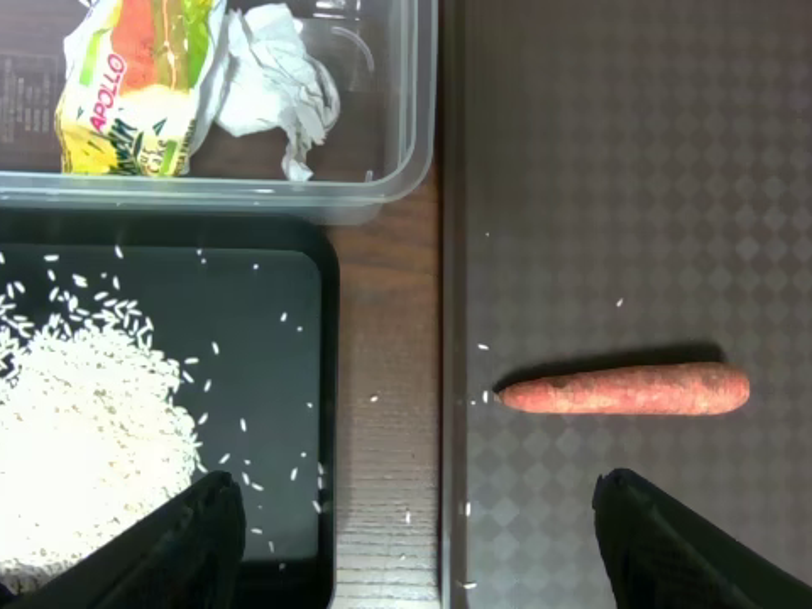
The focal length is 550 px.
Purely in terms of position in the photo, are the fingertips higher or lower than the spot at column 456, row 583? higher
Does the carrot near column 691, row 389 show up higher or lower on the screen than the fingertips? higher
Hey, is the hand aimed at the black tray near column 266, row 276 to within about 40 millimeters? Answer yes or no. no
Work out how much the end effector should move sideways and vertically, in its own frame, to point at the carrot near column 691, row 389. right 138 millimeters; down 86 millimeters
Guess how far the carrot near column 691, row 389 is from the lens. 274 millimeters
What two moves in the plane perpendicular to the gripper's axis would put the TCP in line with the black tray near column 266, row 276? left 75 millimeters; down 37 millimeters
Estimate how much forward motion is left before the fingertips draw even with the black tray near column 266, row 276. 185 millimeters
